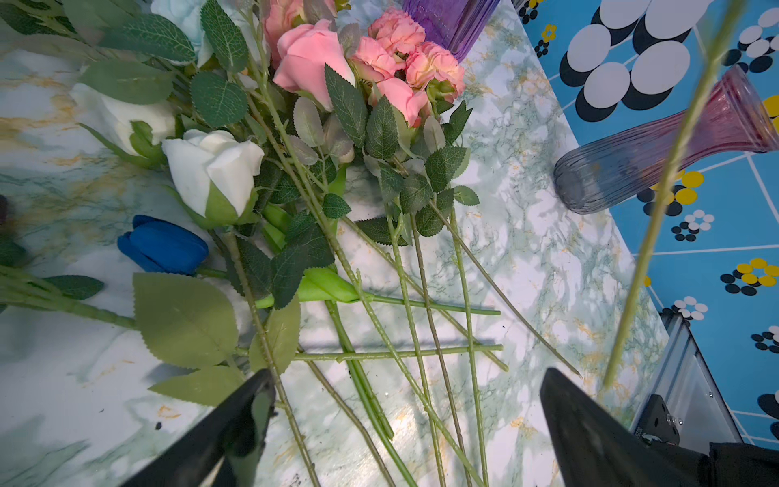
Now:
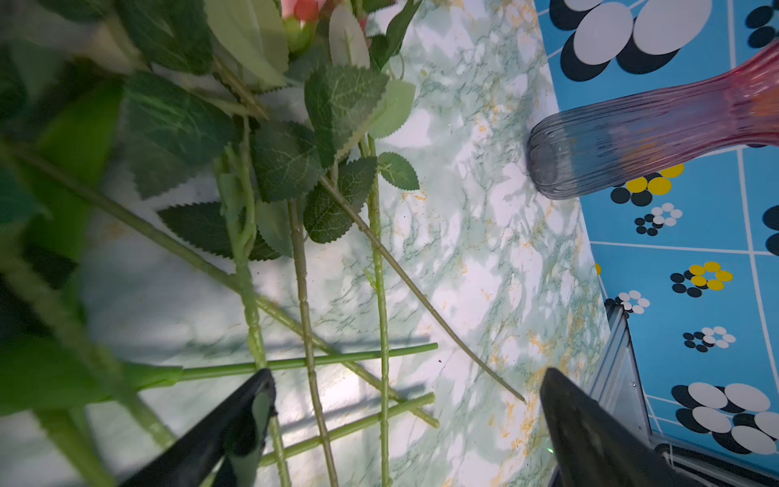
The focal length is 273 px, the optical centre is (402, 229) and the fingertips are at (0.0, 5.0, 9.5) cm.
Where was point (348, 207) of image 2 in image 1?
[442, 216]
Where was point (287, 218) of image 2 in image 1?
[410, 224]
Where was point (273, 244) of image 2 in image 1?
[405, 238]
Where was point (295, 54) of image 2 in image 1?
[411, 143]
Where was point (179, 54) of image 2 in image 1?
[381, 152]
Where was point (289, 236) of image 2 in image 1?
[411, 233]
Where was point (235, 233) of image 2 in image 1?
[393, 229]
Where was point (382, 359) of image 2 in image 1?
[466, 313]
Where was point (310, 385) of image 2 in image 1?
[428, 320]
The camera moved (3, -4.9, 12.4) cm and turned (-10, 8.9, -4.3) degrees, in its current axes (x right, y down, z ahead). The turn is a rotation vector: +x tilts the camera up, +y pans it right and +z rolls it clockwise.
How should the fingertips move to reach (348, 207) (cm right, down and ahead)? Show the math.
Match in image 1: (442, 216)
Lens distortion: small
Without the rotation = (442, 216) rotated by (10, -8.9, 4.3) degrees = (402, 169)
Parallax in x = 402 − 348 = 54 px
Pixels from centre = 402 − 402 = 0 px
Depth = (focal length × move right − pixels from centre × move ahead) / parallax = (273 × 3 − 0 × 12.4) / 54 = (819 − 0) / 54 = 819 / 54 = 15.2 cm
Right of the camera = (x − centre x) × depth / focal length = (348 − 402) × 15.2 / 273 = -3.0 cm
Down from the camera = (y − centre y) × depth / focal length = (207 − 229) × 15.2 / 273 = -1.2 cm
Offset = (right, down, depth) − fingertips = (-3.0, -1.2, 15.2) − (0.0, 5.0, 9.5) = (-3.0, -6.2, 5.7) cm
Is that point where the fingertips would close? no
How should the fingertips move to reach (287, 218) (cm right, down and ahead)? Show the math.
Match in image 1: (410, 224)
Lens distortion: small
Without the rotation = (410, 224) rotated by (10, -8.9, 4.3) degrees = (369, 174)
Parallax in x = 369 − 287 = 82 px
Pixels from centre = 369 − 402 = -33 px
Depth = (focal length × move right − pixels from centre × move ahead) / parallax = (273 × 3 − (-33) × 12.4) / 82 = (819 − (-409.2)) / 82 = 1228.2 / 82 = 15.0 cm
Right of the camera = (x − centre x) × depth / focal length = (287 − 402) × 15.0 / 273 = -6.3 cm
Down from the camera = (y − centre y) × depth / focal length = (218 − 229) × 15.0 / 273 = -0.6 cm
Offset = (right, down, depth) − fingertips = (-6.3, -0.6, 15.0) − (0.0, 5.0, 9.5) = (-6.3, -5.6, 5.5) cm
Is that point where the fingertips would close? no
